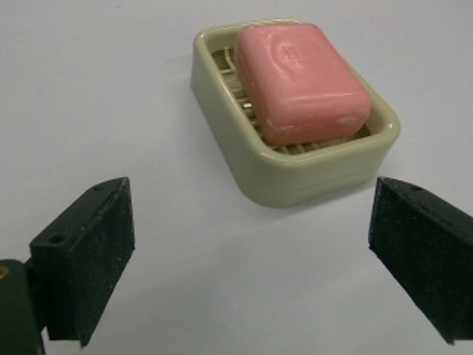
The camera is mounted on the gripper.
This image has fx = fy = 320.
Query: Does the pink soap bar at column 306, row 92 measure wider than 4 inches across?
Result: No.
